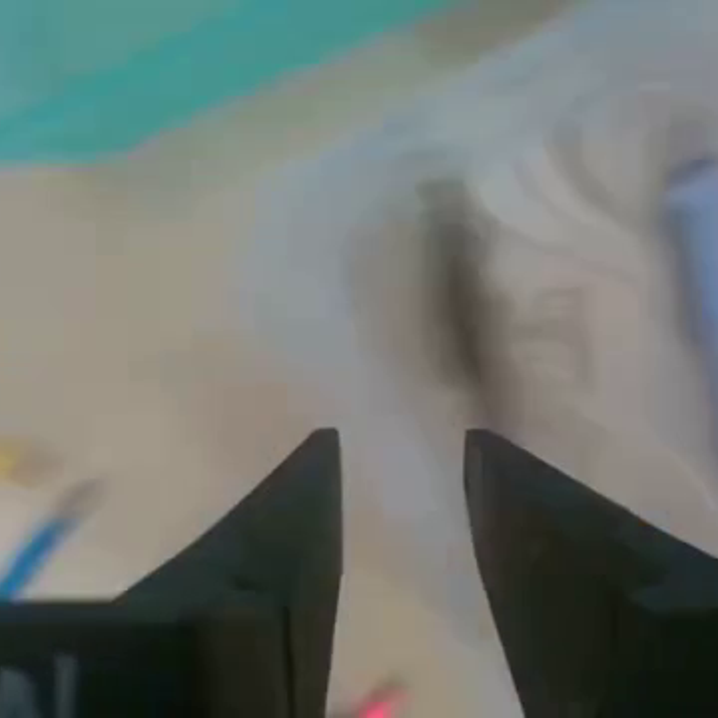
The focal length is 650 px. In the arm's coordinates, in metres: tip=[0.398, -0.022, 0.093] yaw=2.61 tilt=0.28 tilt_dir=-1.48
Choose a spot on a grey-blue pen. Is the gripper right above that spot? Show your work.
Grey-blue pen: at (699, 198)
Where the gripper would land: (437, 379)
Error right in the image ≈ 0.076 m
Error up in the image ≈ 0.056 m
Image right, in the arm's axes = (cos(yaw), sin(yaw)) = (cos(2.61), sin(2.61)) = (-0.862, 0.507)
Image up, in the arm's axes = (-sin(yaw), cos(yaw)) = (-0.507, -0.862)
Move = error right × image right + error up × image up = 0.076 × (-0.862, 0.507) + 0.056 × (-0.507, -0.862) = (-0.094, -0.010) m
Target = tip + move = (0.398, -0.022) + (-0.094, -0.010) = (0.304, -0.032) m
Length of the move = √((-0.094)² + (-0.010)²) = 0.095 m
Lined up (within 0.02 m)? 0.095 ≥ 0.02, so no
